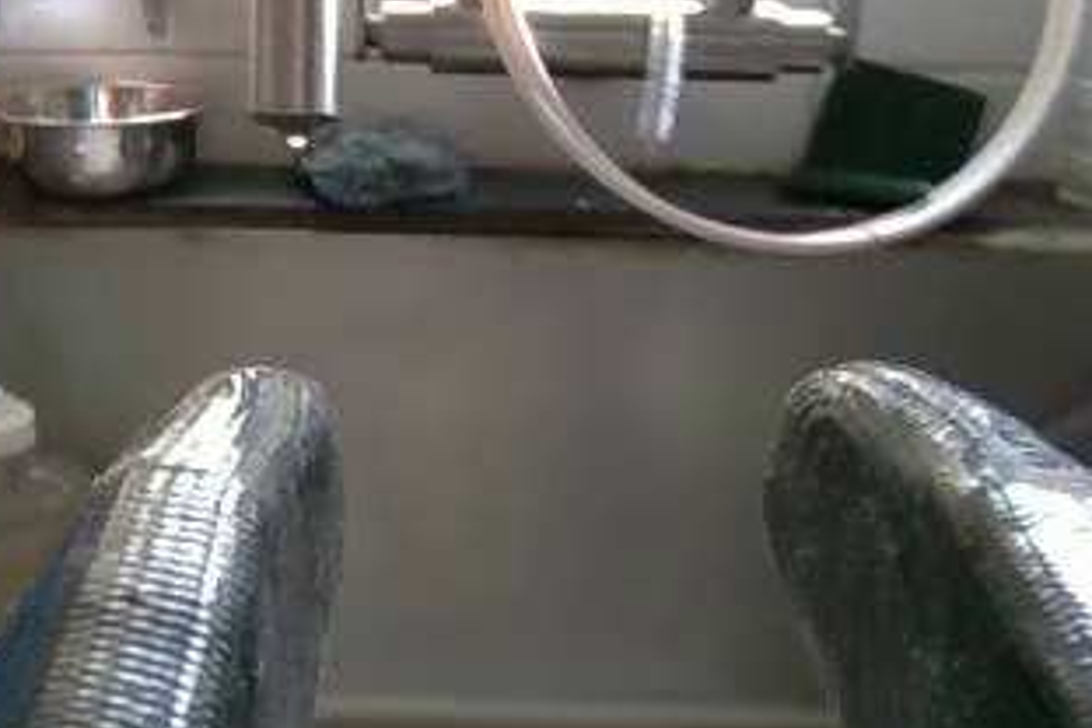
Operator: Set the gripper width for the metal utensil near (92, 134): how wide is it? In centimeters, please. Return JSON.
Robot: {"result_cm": 7.4}
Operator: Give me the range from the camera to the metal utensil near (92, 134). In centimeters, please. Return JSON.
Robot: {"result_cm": 54.6}
